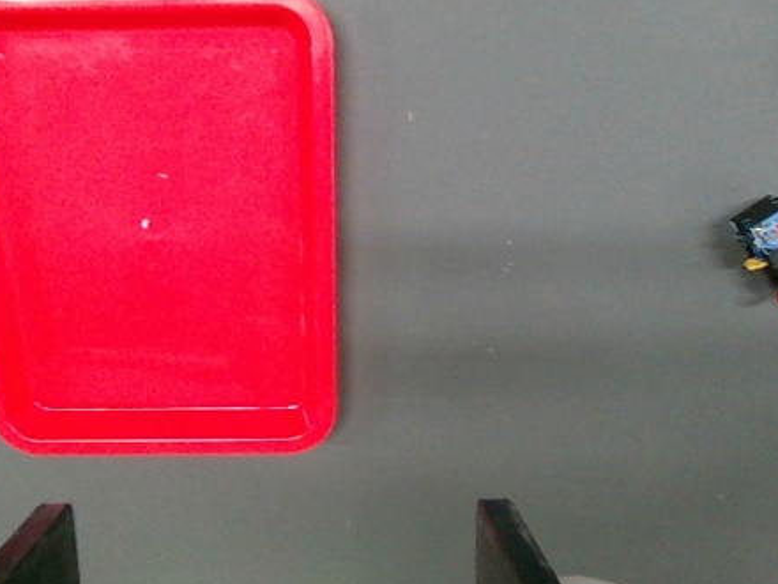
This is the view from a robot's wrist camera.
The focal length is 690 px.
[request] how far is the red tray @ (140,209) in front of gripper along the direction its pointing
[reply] 0.338 m
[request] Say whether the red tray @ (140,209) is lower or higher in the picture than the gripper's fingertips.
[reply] higher
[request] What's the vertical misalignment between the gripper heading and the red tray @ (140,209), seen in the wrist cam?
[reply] up: 0.089 m
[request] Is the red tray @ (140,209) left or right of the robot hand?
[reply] left
